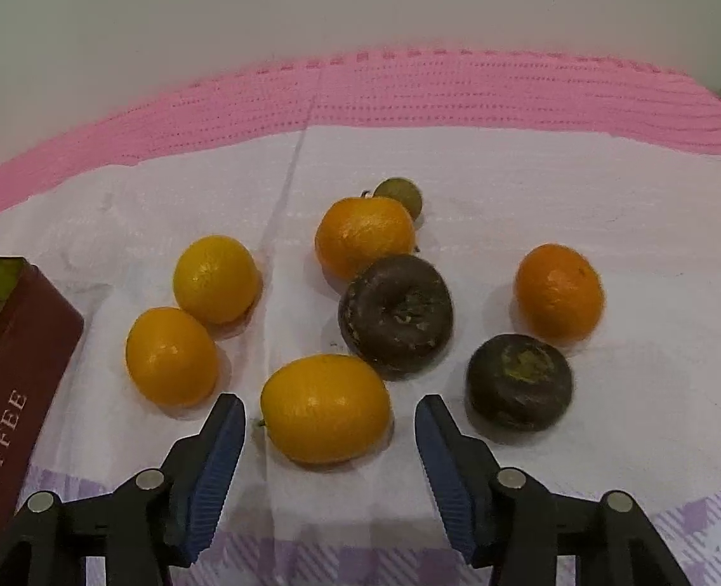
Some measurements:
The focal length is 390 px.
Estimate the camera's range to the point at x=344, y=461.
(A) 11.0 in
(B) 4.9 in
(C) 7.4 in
B
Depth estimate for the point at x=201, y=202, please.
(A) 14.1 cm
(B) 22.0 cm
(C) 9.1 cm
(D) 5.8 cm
B
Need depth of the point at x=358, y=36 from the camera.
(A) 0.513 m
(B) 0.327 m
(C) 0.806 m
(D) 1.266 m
B
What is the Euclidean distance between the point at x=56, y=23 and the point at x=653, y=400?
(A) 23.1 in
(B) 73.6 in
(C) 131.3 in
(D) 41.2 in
A
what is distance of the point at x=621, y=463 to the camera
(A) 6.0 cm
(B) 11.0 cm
B
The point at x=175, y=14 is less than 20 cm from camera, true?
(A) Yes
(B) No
B
